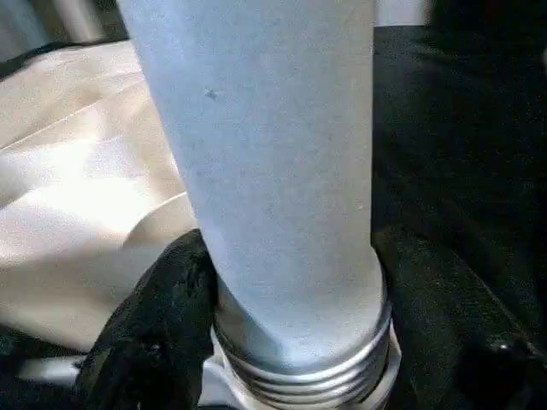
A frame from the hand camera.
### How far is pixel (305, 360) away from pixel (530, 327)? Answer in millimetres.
Roughly 171 millimetres in a straight line.

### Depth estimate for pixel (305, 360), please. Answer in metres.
About 0.074 metres from the camera.

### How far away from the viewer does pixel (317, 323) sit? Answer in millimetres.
Around 71 millimetres.

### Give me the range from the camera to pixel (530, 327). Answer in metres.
Close to 0.180 metres.

